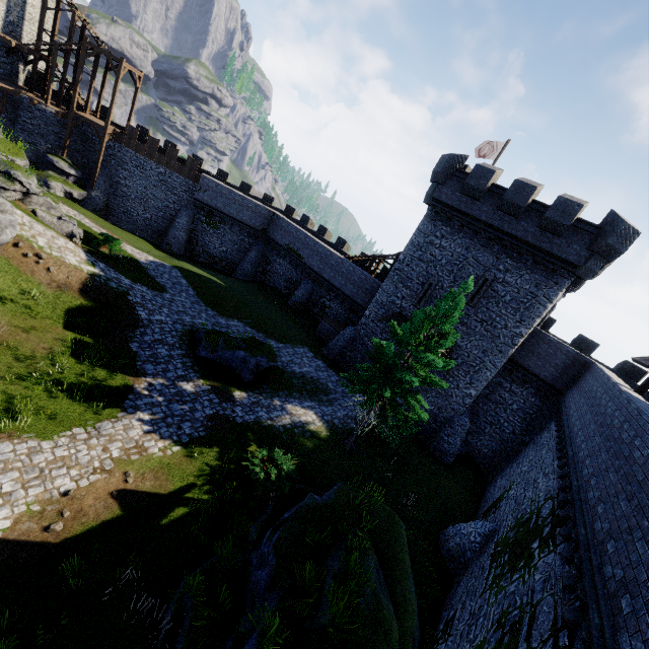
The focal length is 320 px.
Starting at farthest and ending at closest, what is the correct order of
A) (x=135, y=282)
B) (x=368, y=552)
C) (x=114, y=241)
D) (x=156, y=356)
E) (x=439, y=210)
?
1. (x=114, y=241)
2. (x=439, y=210)
3. (x=135, y=282)
4. (x=156, y=356)
5. (x=368, y=552)

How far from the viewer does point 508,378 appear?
2267cm

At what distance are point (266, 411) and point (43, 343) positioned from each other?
1014cm

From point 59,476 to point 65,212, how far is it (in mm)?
24093

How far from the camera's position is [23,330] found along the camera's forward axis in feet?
44.6

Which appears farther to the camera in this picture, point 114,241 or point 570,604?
point 114,241

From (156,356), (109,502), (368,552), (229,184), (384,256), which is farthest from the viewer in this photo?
(229,184)

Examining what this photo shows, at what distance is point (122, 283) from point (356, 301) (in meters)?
18.2

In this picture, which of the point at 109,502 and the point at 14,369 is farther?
the point at 14,369

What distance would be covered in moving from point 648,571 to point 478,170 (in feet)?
67.4

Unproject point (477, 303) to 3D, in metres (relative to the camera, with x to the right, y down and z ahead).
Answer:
(9.90, -1.35, 21.05)

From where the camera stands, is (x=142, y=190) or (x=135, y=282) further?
(x=142, y=190)

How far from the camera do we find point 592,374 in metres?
17.3

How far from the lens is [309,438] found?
17.0 metres

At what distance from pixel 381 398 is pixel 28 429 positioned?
14.0 metres

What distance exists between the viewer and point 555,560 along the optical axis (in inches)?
337

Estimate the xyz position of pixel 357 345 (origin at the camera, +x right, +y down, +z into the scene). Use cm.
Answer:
(263, 166, 2592)

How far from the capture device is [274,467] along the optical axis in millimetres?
12820

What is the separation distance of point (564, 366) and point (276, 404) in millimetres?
18058

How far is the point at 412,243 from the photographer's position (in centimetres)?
2347

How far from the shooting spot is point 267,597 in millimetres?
8047

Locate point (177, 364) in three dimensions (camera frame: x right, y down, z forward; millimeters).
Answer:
(-7557, 2066, 16734)

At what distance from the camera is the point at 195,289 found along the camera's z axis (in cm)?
2509
